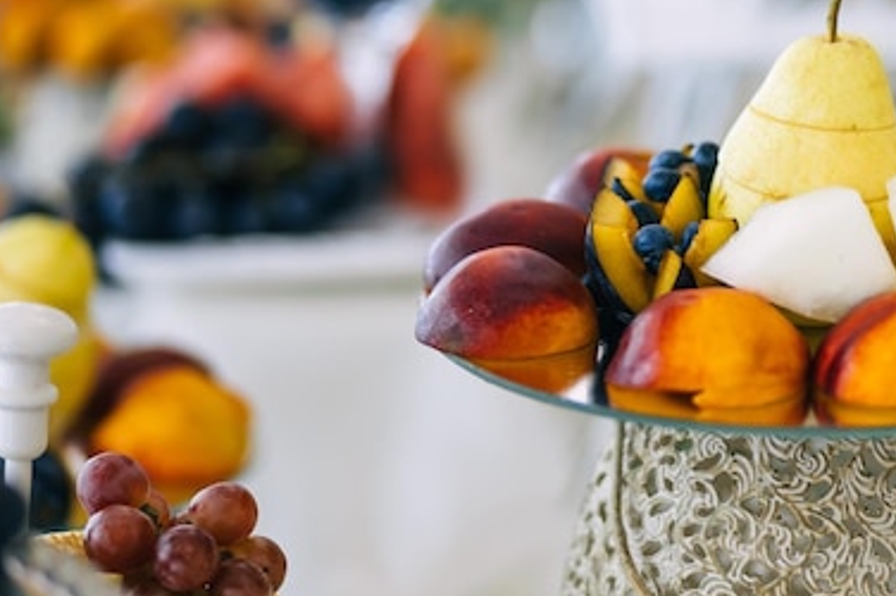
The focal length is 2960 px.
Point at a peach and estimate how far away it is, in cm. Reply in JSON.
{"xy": [711, 351], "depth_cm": 95.6}
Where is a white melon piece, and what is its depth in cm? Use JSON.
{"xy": [809, 253], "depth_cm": 100.0}
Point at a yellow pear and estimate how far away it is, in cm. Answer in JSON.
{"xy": [816, 129], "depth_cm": 103.3}
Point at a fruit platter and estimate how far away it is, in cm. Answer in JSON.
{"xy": [804, 272], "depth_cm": 100.2}
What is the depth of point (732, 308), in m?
0.976
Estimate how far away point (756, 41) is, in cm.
153.2
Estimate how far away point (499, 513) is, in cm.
169.4
